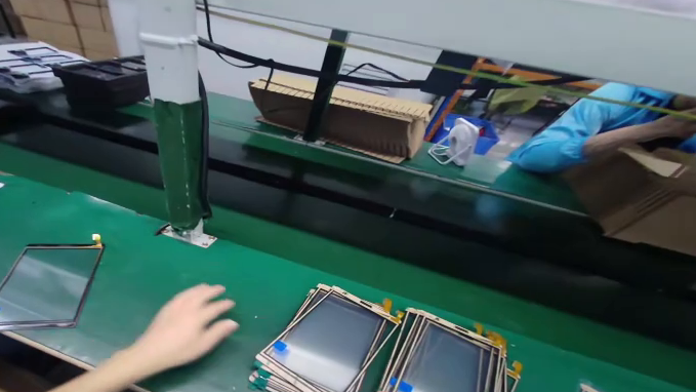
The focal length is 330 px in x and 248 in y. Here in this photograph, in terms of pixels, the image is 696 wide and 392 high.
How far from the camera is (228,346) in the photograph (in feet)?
1.230

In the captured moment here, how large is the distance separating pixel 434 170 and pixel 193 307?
1.007 metres

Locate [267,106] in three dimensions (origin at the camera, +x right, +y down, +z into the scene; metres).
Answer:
(-0.284, -0.388, 1.184)

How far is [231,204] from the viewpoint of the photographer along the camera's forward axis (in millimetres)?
1663

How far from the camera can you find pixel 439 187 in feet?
4.172

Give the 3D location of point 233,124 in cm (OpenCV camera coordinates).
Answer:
(-41.7, -33.4, 120.9)

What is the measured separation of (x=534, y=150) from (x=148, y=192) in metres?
1.252

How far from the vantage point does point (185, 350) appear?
27.7 centimetres

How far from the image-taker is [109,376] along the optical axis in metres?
0.230

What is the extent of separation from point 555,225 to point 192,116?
3.519 feet

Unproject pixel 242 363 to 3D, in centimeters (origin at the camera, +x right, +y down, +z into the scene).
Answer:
(-13.0, 28.3, 35.6)

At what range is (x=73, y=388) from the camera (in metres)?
0.211

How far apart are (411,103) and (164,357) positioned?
115.7 centimetres

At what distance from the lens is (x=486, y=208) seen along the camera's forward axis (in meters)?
1.162

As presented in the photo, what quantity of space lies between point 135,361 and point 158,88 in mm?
390

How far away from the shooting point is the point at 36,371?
54.5 cm

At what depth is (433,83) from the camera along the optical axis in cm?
41.6
